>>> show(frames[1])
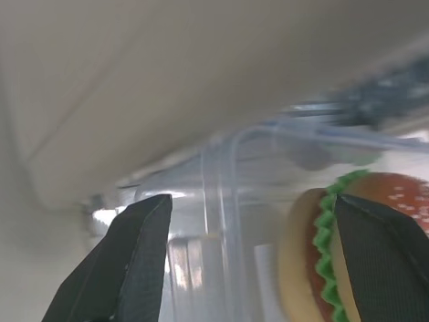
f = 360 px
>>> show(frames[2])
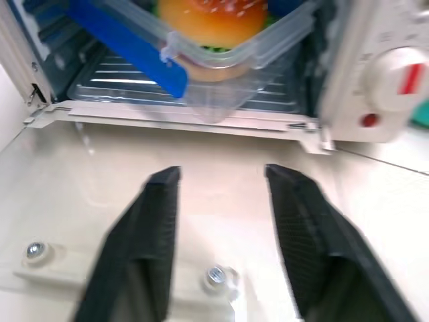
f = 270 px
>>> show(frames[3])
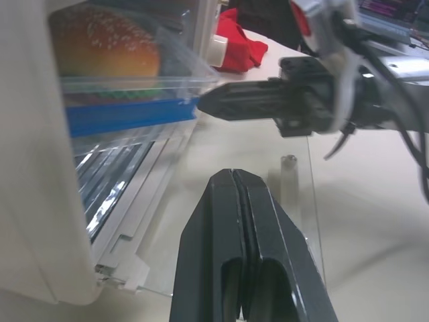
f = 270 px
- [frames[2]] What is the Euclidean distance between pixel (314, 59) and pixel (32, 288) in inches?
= 10.4
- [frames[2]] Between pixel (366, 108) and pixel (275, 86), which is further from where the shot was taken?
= pixel (275, 86)
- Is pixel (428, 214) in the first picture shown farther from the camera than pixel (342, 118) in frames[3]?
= no
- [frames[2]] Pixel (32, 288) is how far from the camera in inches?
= 6.4
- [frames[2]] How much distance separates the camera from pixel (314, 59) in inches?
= 8.8
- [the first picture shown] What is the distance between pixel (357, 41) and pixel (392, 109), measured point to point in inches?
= 10.5
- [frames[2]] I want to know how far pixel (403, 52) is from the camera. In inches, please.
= 6.5
